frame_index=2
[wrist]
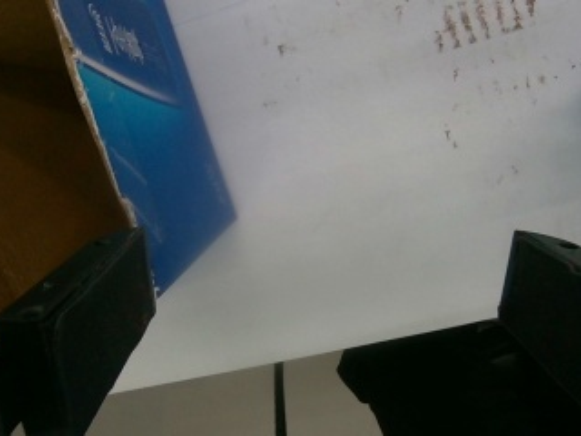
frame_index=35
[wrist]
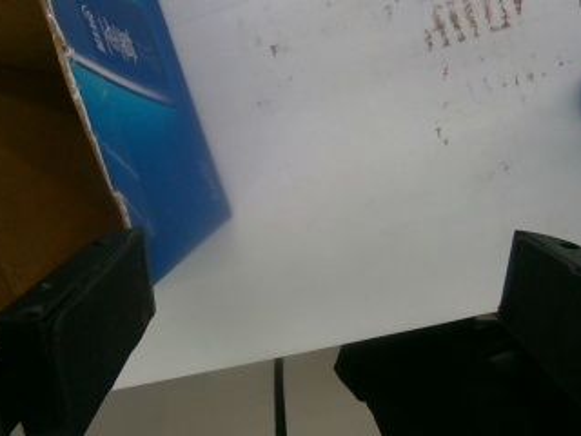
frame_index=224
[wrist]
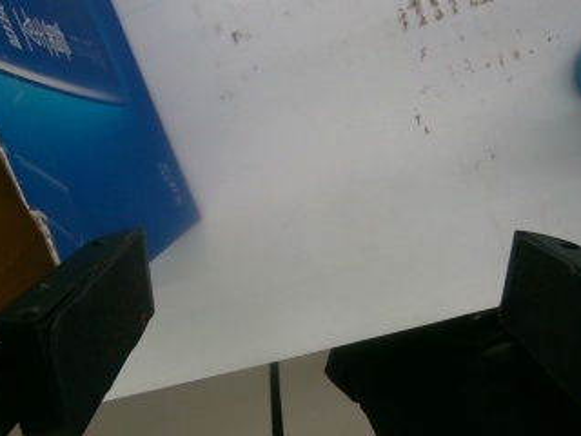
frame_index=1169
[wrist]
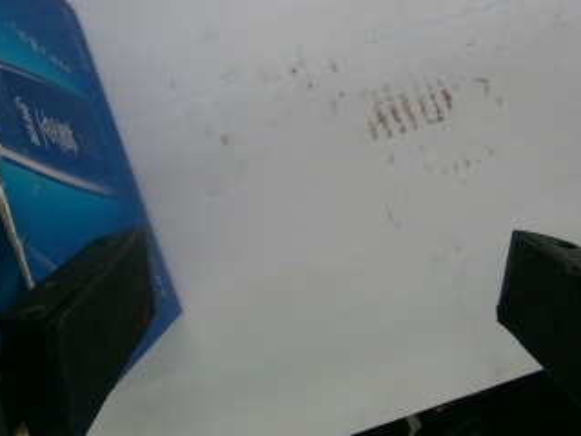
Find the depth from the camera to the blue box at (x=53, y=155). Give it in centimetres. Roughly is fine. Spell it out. Nineteen centimetres.
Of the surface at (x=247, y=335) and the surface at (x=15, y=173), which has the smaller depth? The surface at (x=15, y=173).
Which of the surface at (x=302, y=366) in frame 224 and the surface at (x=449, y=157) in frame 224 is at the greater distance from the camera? The surface at (x=302, y=366) in frame 224.
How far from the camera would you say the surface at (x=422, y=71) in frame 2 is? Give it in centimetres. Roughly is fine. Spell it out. Thirty centimetres.
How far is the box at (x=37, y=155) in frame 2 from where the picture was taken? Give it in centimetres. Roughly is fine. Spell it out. Twenty-five centimetres.
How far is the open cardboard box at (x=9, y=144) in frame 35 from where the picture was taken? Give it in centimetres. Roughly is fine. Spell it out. Twenty-four centimetres.
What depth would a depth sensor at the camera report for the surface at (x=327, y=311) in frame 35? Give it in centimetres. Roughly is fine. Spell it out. Thirty-five centimetres.
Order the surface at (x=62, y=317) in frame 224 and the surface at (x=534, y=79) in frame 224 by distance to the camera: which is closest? The surface at (x=62, y=317) in frame 224.
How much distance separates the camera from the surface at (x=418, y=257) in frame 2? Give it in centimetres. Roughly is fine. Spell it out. Thirty-three centimetres.
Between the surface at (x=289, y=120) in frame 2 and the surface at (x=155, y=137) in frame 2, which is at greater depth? The surface at (x=289, y=120) in frame 2.
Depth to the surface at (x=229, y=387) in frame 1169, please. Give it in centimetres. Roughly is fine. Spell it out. Thirty-one centimetres.
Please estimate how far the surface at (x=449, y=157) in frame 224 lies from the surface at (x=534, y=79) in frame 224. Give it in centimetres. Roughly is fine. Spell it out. Eight centimetres.
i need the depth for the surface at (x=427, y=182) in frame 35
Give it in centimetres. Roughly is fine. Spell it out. Thirty-two centimetres.
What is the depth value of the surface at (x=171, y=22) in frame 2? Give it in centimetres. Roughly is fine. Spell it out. Thirty centimetres.
